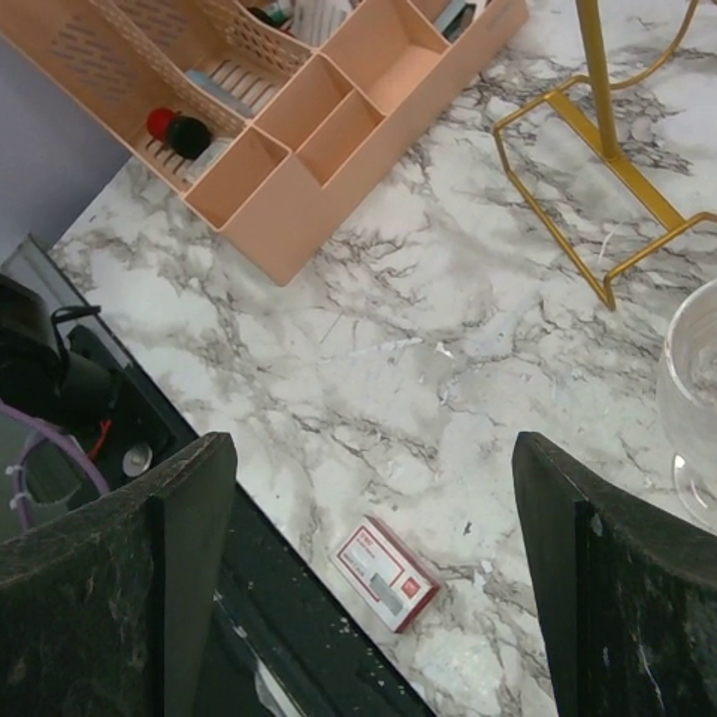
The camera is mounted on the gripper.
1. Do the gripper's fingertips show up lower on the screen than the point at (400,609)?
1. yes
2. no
2. no
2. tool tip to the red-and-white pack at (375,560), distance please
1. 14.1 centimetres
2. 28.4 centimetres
2. 28.4 centimetres
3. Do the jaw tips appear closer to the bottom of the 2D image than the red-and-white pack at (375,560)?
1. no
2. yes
1. no
